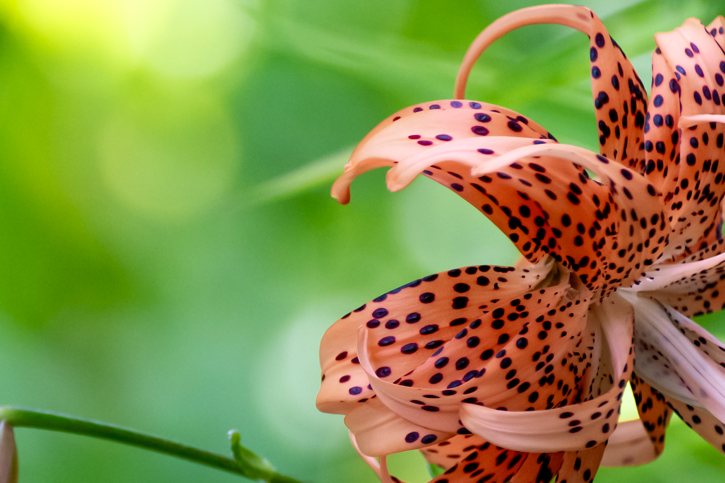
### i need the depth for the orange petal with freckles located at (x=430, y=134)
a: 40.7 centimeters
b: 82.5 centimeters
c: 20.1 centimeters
c: 20.1 centimeters

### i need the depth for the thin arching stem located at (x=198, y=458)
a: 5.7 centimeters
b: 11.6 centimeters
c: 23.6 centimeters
c: 23.6 centimeters

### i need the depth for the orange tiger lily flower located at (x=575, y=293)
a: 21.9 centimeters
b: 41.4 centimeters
a: 21.9 centimeters

